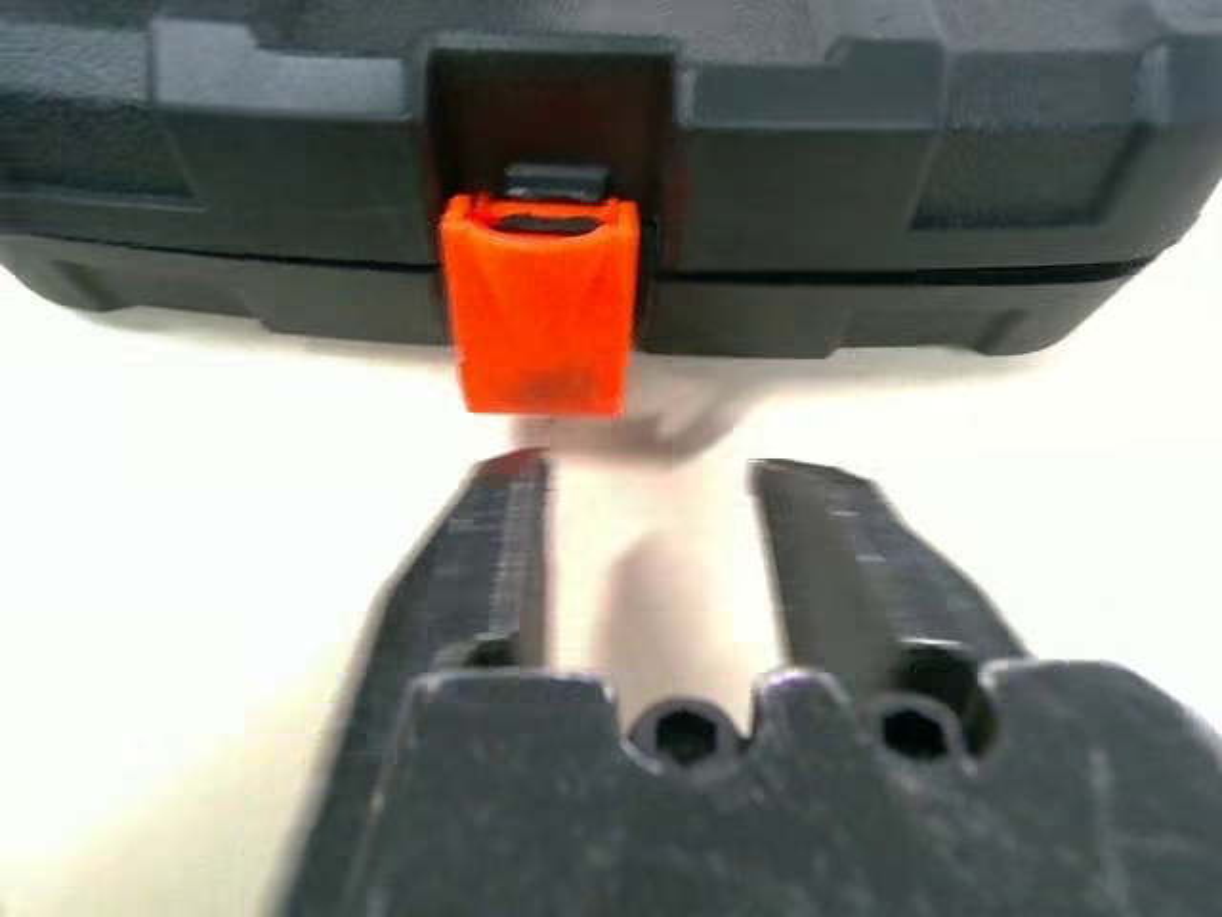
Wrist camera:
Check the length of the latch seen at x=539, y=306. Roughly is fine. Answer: 4 centimetres.
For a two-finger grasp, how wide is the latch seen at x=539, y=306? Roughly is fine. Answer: 3 centimetres.
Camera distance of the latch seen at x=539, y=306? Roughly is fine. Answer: 11 centimetres.
